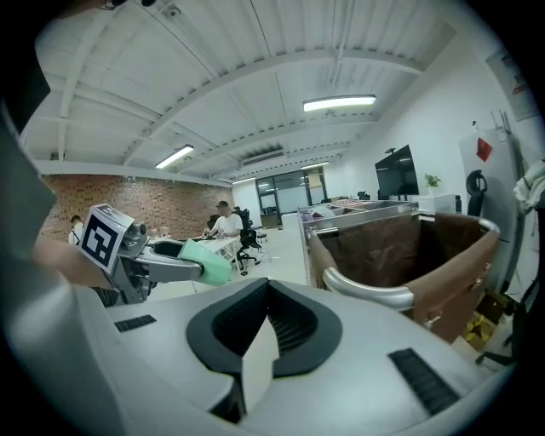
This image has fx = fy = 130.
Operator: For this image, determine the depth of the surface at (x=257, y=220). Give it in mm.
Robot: about 4882 mm
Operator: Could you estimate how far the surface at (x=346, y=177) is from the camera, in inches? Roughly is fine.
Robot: about 170 in
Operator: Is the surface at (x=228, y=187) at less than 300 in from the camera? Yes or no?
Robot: yes
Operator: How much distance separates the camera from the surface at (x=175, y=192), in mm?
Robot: about 3255 mm
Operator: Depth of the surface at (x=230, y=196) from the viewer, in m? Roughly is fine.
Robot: about 5.27 m
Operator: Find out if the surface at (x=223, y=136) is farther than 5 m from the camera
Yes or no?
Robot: no
